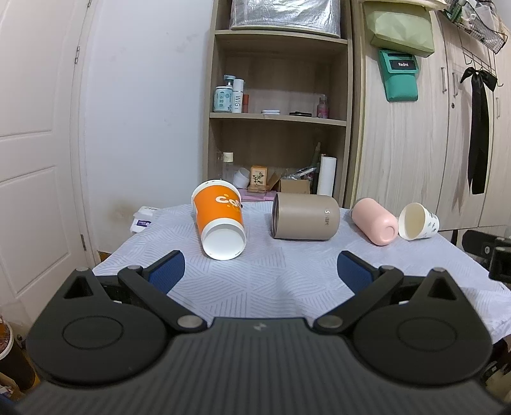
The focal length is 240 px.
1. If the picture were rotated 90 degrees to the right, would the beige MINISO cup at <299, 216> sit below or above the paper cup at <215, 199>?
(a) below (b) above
a
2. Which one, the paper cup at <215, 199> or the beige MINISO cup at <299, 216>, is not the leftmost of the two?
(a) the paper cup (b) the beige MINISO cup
b
